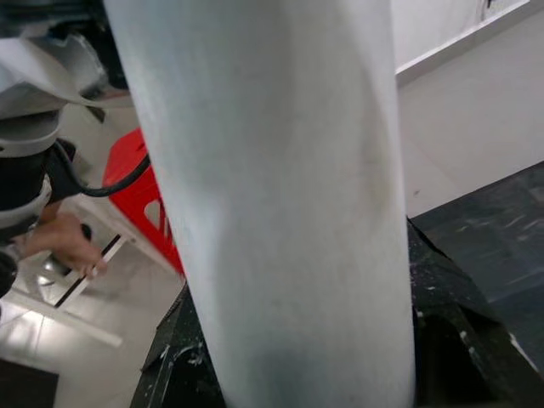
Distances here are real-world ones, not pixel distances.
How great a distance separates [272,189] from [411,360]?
40 mm

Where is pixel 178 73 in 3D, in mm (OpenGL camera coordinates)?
(-14, 18, -50)

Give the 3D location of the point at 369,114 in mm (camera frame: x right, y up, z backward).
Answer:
(15, 13, -52)

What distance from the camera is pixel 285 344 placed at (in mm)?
56

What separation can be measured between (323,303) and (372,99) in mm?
33

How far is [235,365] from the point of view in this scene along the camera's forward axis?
0.058 metres

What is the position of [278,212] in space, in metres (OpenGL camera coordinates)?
(0.001, -0.002, -0.052)

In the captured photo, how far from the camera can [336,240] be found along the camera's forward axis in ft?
0.178

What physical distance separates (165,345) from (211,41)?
0.177 feet

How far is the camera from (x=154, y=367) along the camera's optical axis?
0.065 m

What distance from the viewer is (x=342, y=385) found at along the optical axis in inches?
2.21

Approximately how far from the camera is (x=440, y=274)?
0.068 m

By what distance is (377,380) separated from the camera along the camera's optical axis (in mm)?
57

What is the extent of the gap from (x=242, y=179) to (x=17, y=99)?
0.170 metres

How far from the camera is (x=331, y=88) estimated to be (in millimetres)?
50

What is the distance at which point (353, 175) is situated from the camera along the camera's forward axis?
5.3 cm

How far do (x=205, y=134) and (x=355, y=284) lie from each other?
33mm
